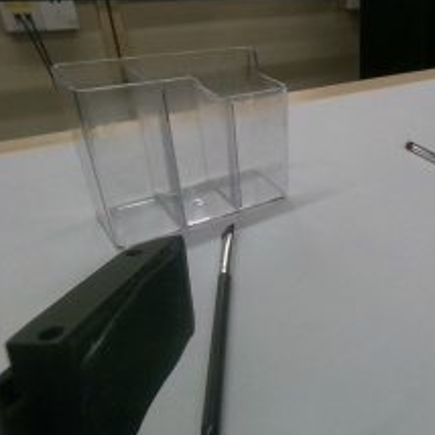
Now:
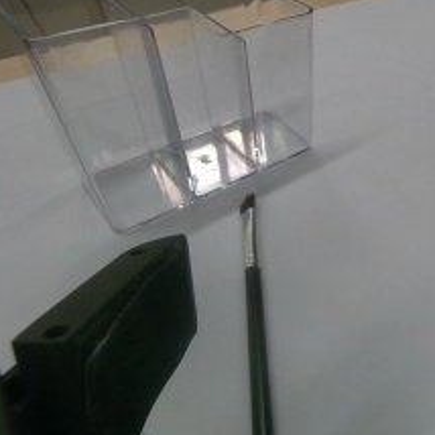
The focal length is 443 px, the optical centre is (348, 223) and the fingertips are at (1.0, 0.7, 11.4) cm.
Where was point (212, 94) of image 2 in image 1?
[209, 156]
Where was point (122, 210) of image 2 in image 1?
[126, 233]
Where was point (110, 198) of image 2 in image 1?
[118, 225]
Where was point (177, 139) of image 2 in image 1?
[176, 181]
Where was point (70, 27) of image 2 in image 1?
[103, 85]
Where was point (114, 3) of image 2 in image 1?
[137, 74]
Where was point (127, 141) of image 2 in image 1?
[137, 186]
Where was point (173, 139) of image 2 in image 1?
[174, 184]
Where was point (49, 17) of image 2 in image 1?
[91, 80]
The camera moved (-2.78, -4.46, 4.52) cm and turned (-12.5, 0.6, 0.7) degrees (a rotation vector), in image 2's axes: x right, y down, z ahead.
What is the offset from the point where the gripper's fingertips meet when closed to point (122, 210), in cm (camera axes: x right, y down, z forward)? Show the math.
Same point in image 1: (126, 233)
Lens distortion: small
Corrected for the turn = (126, 233) rotated by (12.5, -0.6, -0.7) degrees = (116, 138)
Disparity in y = 138 - 210 = -72 px
Pixels from centre = 138 - 223 = -85 px
Depth = (focal length × move down - pixels from centre × move ahead) / disparity = (443 × (-4.46) - (-85) × 4.52) / (-72) = (-1975.78 - (-384.2)) / (-72) = -1591.58 / (-72) = 22.1 cm
Right of the camera = (x - centre x) × depth / focal length = (122 - 348) × 22.1 / 443 = -11.3 cm
Down from the camera = (y - centre y) × depth / focal length = (210 - 223) × 22.1 / 443 = -0.6 cm
From the fingertips = (right, down, depth) - fingertips = (-11.3, -0.6, 22.1) - (1.0, 0.7, 11.4) = (-12.3, -1.3, 10.7) cm
Between the fingers? no
